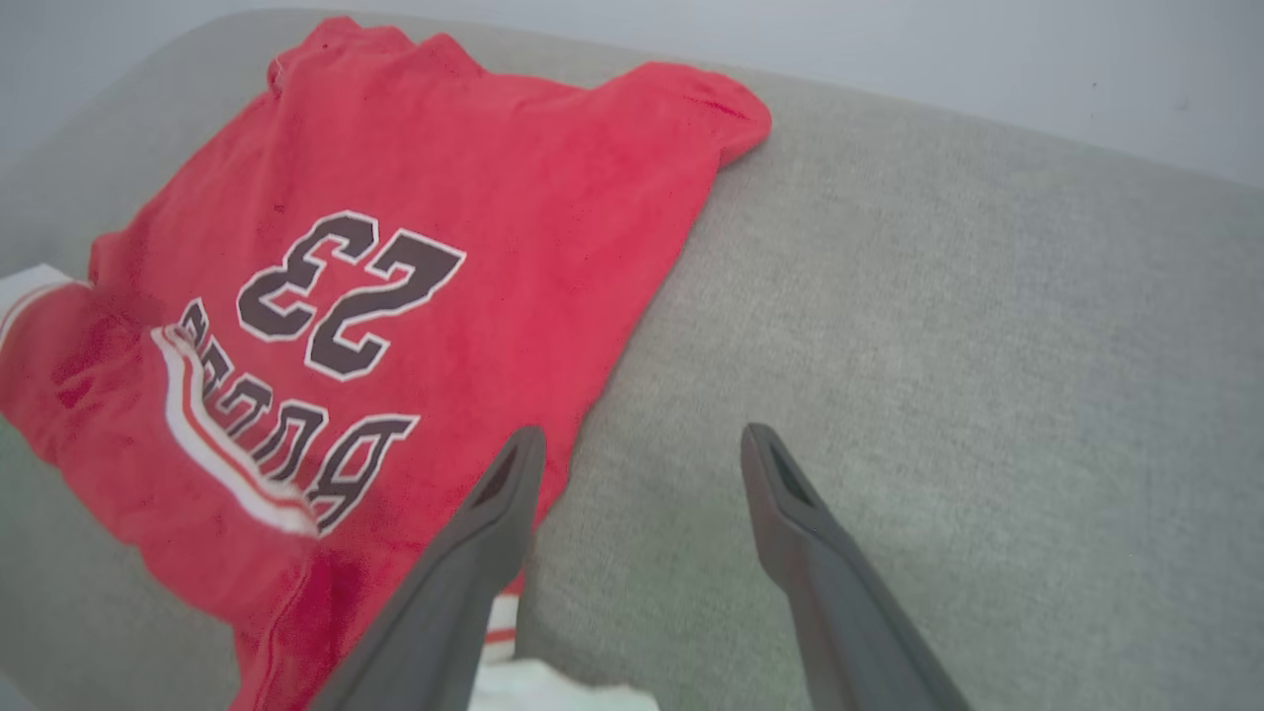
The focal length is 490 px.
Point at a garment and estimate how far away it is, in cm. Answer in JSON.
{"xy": [445, 178], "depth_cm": 26.0}
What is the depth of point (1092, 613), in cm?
15.3
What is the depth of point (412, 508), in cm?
18.7
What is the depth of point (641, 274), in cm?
22.1
